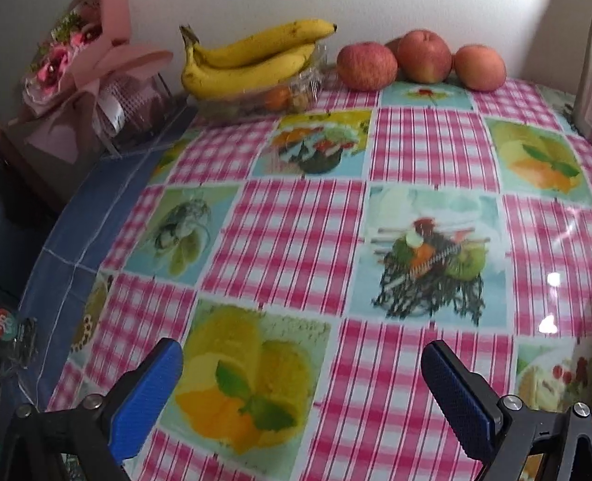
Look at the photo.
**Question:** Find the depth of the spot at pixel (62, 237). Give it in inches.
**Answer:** 15.1 inches.

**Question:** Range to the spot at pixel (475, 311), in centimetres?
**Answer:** 16.5 centimetres.

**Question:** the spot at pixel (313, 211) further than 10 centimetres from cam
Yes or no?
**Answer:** Yes.

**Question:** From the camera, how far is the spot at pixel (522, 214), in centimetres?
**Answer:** 18.8 centimetres.

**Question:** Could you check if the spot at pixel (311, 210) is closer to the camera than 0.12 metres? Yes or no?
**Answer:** No.

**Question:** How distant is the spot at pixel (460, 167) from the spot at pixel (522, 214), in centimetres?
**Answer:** 7.2 centimetres.

